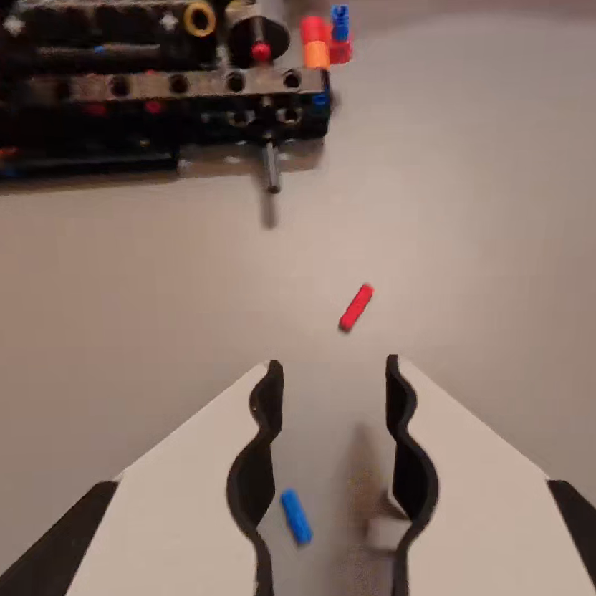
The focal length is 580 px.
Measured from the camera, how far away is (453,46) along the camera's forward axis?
0.220m

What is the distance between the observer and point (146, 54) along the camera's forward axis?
184 millimetres

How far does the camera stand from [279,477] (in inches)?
6.76

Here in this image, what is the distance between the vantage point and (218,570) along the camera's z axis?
0.071 m

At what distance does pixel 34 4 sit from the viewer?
0.594 feet

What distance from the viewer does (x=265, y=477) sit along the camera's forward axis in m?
0.103

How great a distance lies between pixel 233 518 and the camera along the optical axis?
8.1cm
